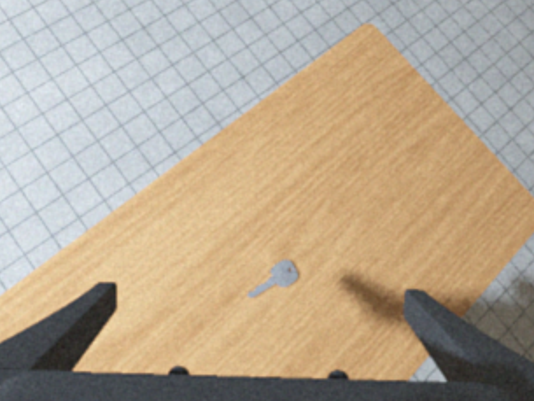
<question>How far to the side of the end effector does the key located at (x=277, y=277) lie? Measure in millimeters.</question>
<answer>right 13 mm</answer>
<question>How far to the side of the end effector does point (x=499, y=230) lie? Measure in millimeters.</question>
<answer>right 223 mm</answer>
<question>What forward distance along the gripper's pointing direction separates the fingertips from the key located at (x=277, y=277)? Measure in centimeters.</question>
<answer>roughly 16.1 cm</answer>
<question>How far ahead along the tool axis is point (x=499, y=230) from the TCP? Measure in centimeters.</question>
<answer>roughly 20.9 cm</answer>
